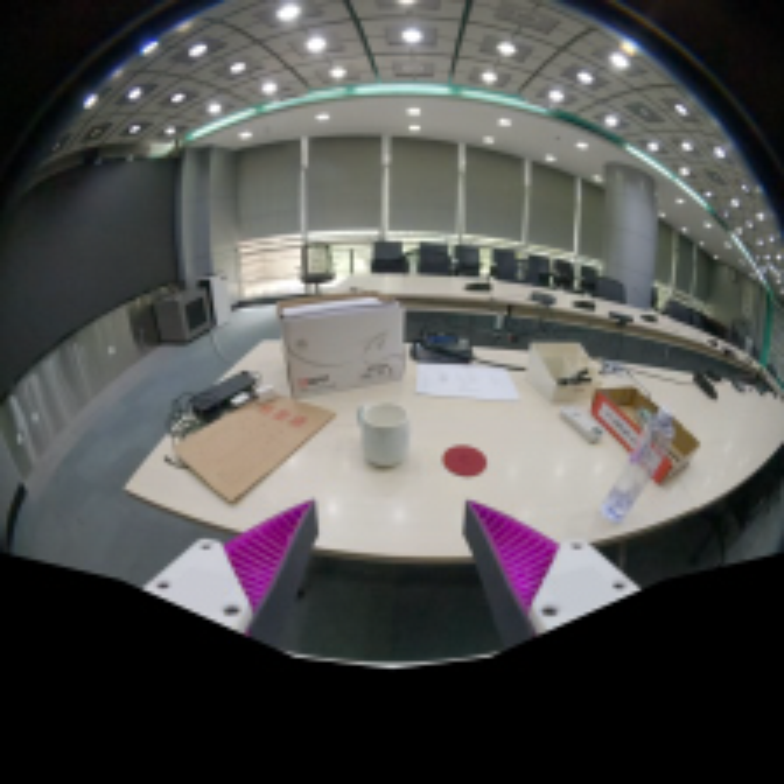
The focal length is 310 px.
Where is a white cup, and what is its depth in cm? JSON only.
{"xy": [379, 446], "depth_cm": 54.6}
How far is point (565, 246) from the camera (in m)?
5.151
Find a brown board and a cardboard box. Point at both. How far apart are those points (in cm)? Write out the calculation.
Brown board: at (243, 446), depth ≈ 60.0 cm
Cardboard box: at (334, 344), depth ≈ 75.6 cm
Gap in the image plane ≈ 29.5 cm
Depth gap = 75.6 - 60.0 = 15.6 cm
Total distance = √(gap in the image plane² + depth gap²) = √(29.5² + 15.6²) = 33.4 cm
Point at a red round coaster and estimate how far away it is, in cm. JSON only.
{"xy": [463, 460], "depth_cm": 59.9}
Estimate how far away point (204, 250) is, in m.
3.622
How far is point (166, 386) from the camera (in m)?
2.360
